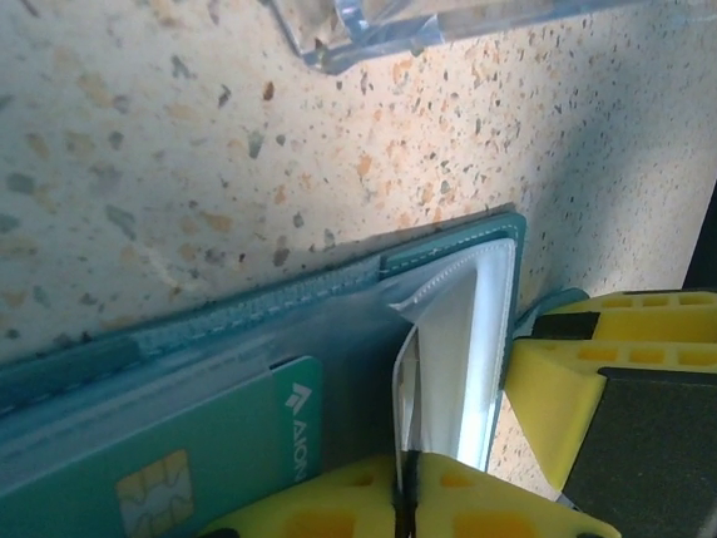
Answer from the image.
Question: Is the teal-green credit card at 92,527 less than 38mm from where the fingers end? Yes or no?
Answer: No.

